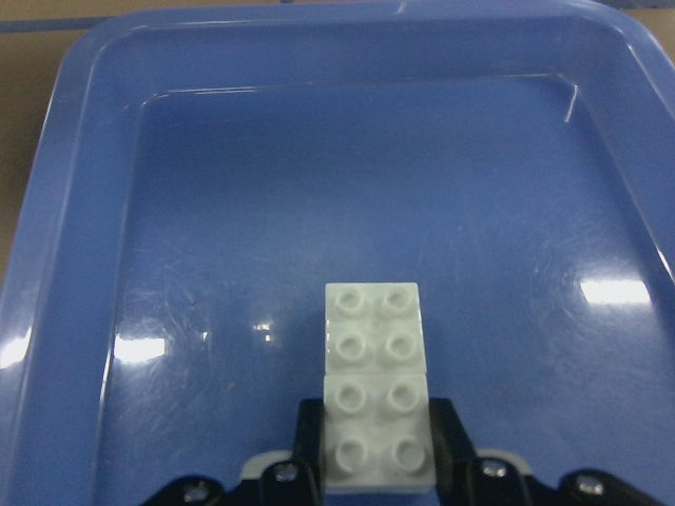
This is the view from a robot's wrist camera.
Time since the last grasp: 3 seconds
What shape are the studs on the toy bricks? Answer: Round
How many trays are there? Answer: One tray
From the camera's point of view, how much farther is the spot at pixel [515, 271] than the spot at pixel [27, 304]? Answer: That's about 4.7 centimeters.
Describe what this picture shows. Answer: A black robot gripper is holding white toy bricks with round studs over a blue tray.
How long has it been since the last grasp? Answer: It has been 3 seconds since the last grasp.
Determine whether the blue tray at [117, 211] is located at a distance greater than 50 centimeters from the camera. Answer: No.
